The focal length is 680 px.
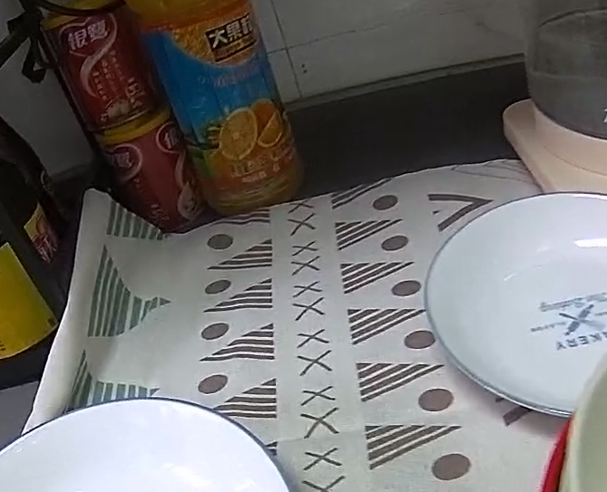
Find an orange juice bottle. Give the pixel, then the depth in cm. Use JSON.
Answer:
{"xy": [211, 47], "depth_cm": 43.3}

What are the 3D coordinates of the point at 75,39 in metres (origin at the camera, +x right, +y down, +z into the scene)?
(-0.156, -0.153, 0.447)

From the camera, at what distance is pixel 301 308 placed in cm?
41.1

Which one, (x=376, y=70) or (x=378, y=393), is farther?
(x=376, y=70)

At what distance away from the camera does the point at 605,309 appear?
34.6cm

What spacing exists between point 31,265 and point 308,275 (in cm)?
17.4

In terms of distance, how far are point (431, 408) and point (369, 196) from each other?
0.198 meters

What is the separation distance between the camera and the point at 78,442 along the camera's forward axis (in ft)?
1.031

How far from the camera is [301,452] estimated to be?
320 millimetres

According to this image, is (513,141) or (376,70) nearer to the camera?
(513,141)

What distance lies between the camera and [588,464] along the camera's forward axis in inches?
6.90

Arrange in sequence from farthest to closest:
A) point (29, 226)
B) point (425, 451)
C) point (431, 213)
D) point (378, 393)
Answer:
point (431, 213) > point (29, 226) > point (378, 393) > point (425, 451)

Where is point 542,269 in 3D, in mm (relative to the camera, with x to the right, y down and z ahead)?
(139, 10, 378)

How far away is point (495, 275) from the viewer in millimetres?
375

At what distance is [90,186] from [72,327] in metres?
0.145

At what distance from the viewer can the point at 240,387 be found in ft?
1.208

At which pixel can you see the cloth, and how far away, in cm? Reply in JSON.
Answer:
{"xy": [311, 346], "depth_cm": 38.2}

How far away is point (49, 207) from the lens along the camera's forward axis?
0.457 metres

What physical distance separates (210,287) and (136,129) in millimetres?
133
